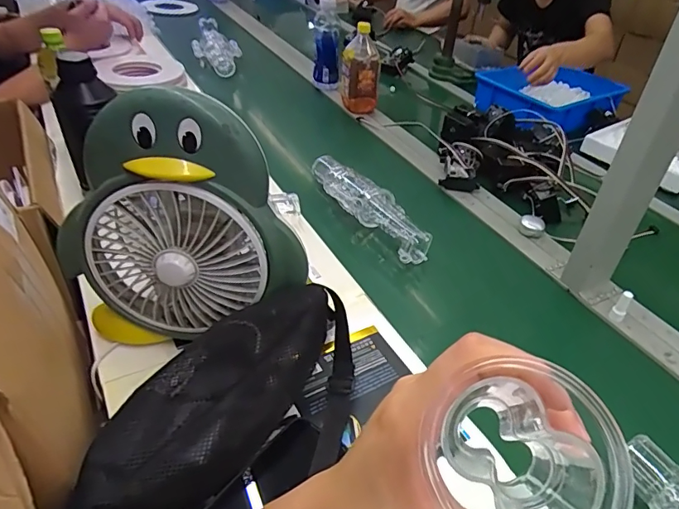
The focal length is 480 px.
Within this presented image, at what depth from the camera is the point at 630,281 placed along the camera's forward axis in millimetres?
1342

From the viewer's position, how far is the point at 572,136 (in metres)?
1.174

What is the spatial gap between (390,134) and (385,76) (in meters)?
0.442

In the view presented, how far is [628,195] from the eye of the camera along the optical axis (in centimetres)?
60.4

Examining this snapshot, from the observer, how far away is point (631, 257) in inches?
51.18

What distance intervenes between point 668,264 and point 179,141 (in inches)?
53.81

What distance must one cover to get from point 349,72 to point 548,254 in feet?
2.081

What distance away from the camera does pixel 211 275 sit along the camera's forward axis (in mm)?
529

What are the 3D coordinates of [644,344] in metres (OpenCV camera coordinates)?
(0.442, 0.131, 0.641)

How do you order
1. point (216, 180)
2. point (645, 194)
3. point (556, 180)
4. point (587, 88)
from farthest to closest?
point (587, 88), point (556, 180), point (645, 194), point (216, 180)

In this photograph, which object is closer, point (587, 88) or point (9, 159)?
point (9, 159)

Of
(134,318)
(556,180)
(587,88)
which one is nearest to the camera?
(134,318)

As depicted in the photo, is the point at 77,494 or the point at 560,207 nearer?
the point at 77,494

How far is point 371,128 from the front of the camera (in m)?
1.158

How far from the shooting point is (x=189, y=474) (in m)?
0.422

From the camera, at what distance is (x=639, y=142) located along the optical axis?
22.15 inches

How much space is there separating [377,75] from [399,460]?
1081mm

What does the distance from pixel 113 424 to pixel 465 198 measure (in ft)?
2.288

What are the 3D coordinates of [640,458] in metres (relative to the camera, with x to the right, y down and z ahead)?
(0.306, 0.208, 0.450)

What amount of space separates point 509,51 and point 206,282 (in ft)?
5.268

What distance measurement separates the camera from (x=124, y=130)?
48.0cm

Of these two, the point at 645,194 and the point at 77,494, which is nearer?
the point at 77,494

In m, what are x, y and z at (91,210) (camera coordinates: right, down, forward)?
(-0.246, -0.044, 0.512)
